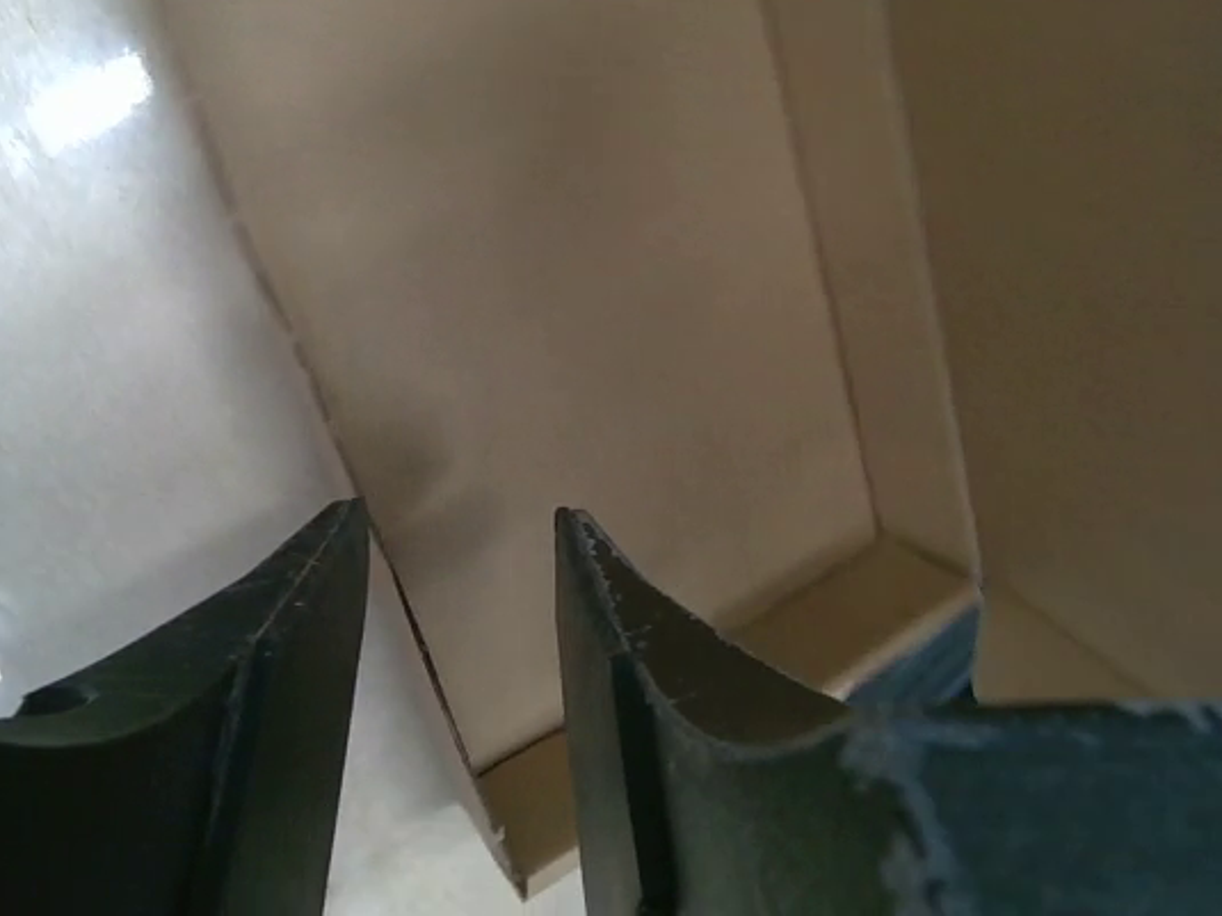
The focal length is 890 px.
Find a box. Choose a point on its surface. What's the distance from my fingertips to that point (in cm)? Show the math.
Where the fingertips would meet: pixel (458, 522), depth ≈ 14.8 cm
Box: pixel (567, 122), depth ≈ 18.7 cm
Ahead = object depth − fingertip depth = 18.7 − 14.8 = 3.9 cm
Right of the fingertips ≈ 2.1 cm
Down from the fingertips ≈ -7.8 cm
Total distance = √(ahead² + right² + down²) = √(3.9² + 2.1² + (-7.8)²) = 9.0 cm
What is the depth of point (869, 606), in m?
0.223
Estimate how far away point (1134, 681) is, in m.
0.178
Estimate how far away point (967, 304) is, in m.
0.181
